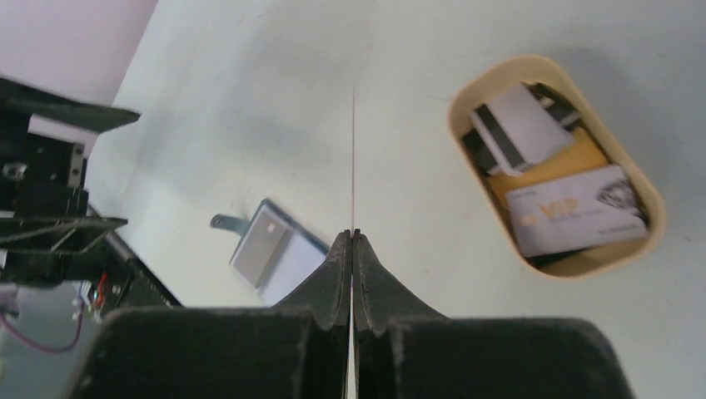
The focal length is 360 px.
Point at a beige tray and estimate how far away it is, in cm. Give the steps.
Location: (525, 68)
Endpoints: (486, 72), (616, 266)
Size in pixels = √((616 − 486)² + (266 − 72)²) = 234 px
Physical size ≈ 18.9 cm
Distance = focal length × physical size / size in pixels = 360 × 18.9 / 234 = 29.1 cm
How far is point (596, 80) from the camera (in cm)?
31.1
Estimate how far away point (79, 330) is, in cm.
65.2
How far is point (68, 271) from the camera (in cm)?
58.8
